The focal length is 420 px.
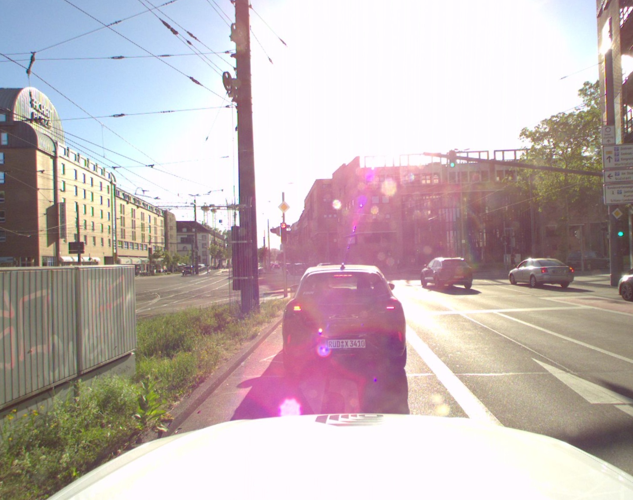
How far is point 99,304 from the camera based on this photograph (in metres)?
4.66

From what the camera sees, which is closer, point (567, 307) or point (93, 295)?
point (93, 295)

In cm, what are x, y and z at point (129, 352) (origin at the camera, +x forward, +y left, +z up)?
(533, 230, -127)

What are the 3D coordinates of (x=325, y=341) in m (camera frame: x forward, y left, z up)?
(5.21, -0.13, -1.13)

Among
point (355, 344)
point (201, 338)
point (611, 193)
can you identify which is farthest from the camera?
point (611, 193)

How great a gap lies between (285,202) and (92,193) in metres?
76.1

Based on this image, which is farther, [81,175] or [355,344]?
[81,175]

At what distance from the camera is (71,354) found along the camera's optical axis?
13.8 ft

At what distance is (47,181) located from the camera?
6603 centimetres

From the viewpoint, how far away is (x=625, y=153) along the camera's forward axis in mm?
19184

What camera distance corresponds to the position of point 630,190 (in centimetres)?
1909

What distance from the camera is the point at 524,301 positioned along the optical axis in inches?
537

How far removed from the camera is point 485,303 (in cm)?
1349

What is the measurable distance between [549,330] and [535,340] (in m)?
1.30

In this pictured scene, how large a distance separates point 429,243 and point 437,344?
6666 cm

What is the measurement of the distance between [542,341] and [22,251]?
7174 centimetres

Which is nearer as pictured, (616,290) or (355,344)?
(355,344)

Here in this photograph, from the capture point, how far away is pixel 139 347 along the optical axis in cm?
558

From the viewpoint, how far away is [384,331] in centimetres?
532

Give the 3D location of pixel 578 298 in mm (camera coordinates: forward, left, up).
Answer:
(14143, -9331, -1694)

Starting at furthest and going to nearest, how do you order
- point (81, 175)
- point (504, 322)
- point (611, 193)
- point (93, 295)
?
point (81, 175) > point (611, 193) > point (504, 322) > point (93, 295)

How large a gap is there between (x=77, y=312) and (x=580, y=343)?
24.6 feet

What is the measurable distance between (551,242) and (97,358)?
259 ft
